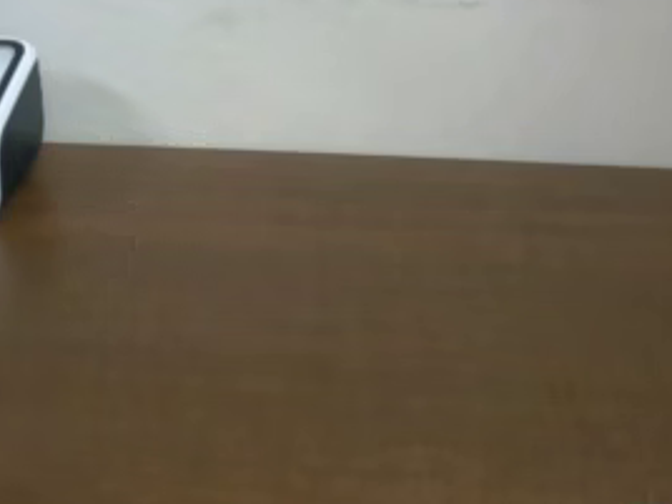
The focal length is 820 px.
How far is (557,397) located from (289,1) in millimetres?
334

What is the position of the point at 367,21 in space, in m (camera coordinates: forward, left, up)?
(0.586, -0.020, 0.164)

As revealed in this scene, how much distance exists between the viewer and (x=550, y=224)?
55.2cm

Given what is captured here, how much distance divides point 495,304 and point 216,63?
0.278 m

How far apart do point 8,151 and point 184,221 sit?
0.123 metres

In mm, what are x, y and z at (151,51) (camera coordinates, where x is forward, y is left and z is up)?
(592, 138, 150)

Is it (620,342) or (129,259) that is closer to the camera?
(620,342)

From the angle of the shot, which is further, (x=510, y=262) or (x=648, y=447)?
(x=510, y=262)

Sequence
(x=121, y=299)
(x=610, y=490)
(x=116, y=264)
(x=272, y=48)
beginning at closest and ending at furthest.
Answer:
1. (x=610, y=490)
2. (x=121, y=299)
3. (x=116, y=264)
4. (x=272, y=48)

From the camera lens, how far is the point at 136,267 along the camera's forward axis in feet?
1.538

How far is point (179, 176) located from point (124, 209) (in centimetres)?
6.3

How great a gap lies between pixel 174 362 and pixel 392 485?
12.3 cm

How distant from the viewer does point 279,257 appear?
489mm

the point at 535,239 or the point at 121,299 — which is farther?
the point at 535,239

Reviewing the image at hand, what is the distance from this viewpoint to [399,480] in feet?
1.110

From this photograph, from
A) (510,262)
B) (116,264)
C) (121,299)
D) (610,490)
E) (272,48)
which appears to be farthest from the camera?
(272,48)

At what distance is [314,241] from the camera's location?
50.8 cm

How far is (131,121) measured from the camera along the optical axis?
61.9 centimetres

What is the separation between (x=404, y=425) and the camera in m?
0.368

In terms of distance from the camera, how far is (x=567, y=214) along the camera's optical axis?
1.855 ft

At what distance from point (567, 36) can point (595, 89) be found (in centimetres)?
4.5

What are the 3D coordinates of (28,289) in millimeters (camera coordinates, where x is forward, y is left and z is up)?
(439, 173, -21)

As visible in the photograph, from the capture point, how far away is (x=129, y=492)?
316 mm
